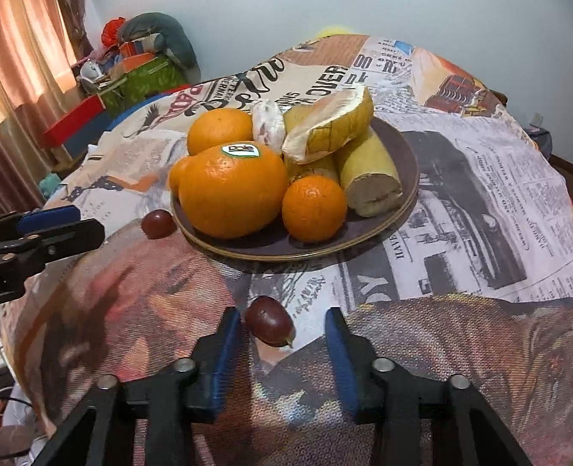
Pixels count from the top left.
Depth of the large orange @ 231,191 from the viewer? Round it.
5 inches

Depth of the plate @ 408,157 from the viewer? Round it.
7 inches

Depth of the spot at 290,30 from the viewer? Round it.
44 inches

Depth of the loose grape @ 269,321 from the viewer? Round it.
5 inches

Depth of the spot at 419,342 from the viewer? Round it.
4 inches

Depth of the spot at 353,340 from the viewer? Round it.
4 inches

